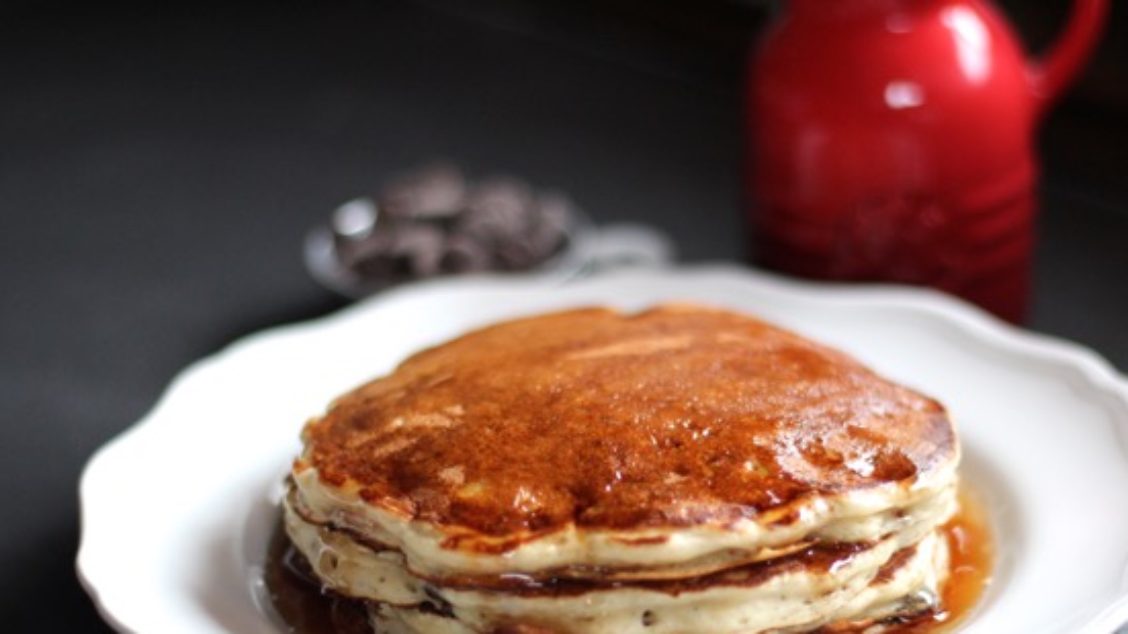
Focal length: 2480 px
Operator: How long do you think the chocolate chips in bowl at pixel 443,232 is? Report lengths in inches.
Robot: 2.9
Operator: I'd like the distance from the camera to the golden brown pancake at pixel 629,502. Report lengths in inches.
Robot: 17.1
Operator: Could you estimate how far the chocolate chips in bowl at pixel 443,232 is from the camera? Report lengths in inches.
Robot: 25.4
